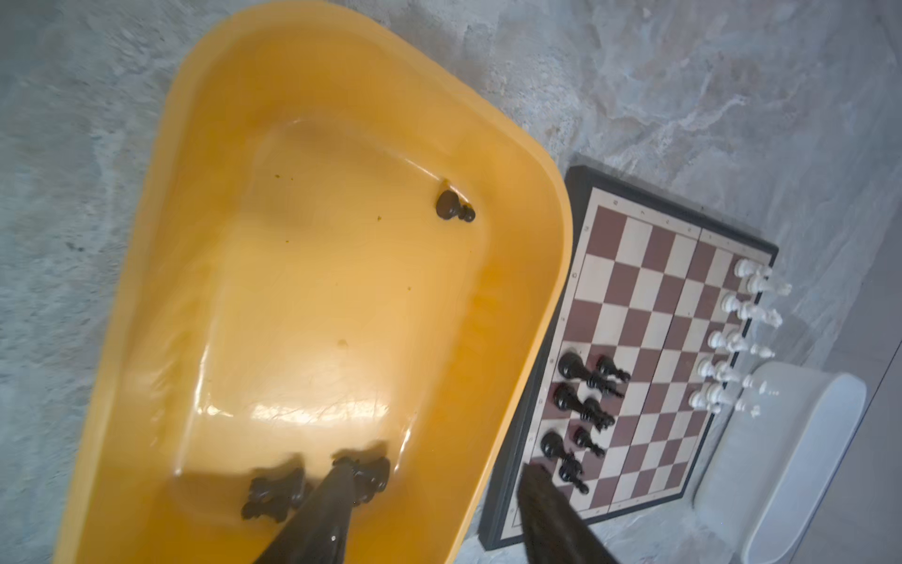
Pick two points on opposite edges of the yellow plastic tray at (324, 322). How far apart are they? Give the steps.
Real size ≈ 16.4 cm
Edge pixels: (124, 267), (529, 369)
Size in the image = √((529 − 124)² + (369 − 267)²) = 418 px
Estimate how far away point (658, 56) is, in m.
0.232
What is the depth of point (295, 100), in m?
0.140
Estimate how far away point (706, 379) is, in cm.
33.8
